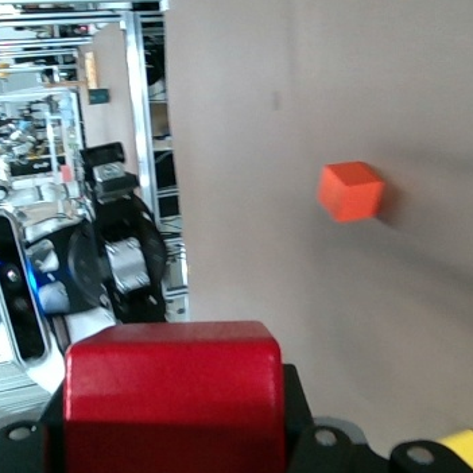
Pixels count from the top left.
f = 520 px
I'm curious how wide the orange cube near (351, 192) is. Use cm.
About 7.6 centimeters.

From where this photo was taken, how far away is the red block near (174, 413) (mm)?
122 millimeters from the camera.

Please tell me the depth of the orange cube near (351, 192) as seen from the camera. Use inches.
It's about 22.5 inches away.

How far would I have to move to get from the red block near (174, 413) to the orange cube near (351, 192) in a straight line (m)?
Somewhere around 0.478 meters.

